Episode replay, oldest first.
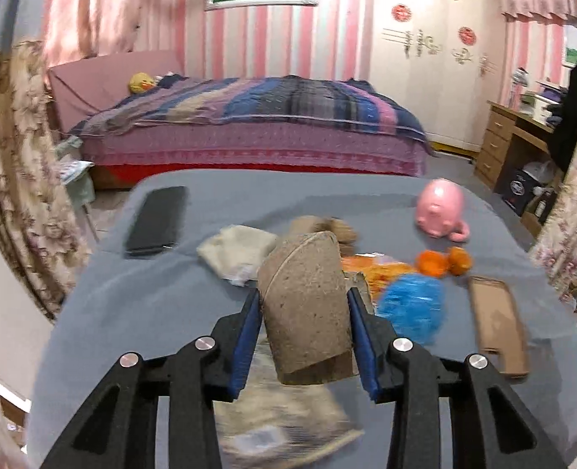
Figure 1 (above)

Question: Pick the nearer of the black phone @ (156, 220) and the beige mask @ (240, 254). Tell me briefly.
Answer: It's the beige mask.

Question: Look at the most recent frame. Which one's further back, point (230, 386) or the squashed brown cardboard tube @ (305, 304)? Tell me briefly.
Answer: It's the squashed brown cardboard tube @ (305, 304).

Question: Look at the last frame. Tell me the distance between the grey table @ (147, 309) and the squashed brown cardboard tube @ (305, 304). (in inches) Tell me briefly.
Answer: Somewhere around 9.0 inches.

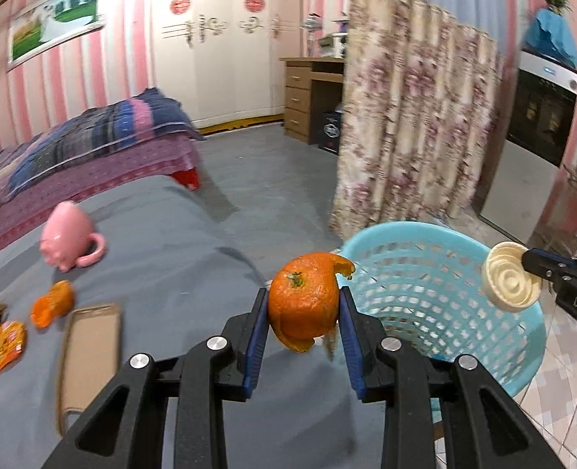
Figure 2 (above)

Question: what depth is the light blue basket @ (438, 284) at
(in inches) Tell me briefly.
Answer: Estimated at 13.2 inches.

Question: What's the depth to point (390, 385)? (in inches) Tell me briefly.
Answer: That's 2.3 inches.

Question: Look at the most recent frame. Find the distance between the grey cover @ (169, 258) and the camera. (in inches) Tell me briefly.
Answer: The grey cover @ (169, 258) sits about 10.8 inches away.

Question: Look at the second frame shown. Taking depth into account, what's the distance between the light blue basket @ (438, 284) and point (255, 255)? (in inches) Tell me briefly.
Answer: Just about 30.7 inches.

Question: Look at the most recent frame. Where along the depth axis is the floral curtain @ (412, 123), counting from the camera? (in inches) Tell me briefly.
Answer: Around 28.4 inches.

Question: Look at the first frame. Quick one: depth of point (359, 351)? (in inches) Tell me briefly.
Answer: 3.3 inches from the camera.

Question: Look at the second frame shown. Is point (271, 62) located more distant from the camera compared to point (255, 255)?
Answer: Yes

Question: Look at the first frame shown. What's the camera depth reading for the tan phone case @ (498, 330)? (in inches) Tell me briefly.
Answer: The depth is 8.5 inches.

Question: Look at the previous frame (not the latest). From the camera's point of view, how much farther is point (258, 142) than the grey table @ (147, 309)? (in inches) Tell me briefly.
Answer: Roughly 37.4 inches farther from the camera.

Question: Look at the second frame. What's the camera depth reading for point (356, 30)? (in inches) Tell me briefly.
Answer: Roughly 21.7 inches.

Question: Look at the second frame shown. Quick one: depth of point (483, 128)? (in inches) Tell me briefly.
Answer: Roughly 34.2 inches from the viewpoint.

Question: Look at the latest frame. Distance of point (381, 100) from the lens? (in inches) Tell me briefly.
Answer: It's about 25.0 inches away.

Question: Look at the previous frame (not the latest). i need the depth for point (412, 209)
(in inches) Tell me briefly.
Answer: Its depth is about 16.3 inches.

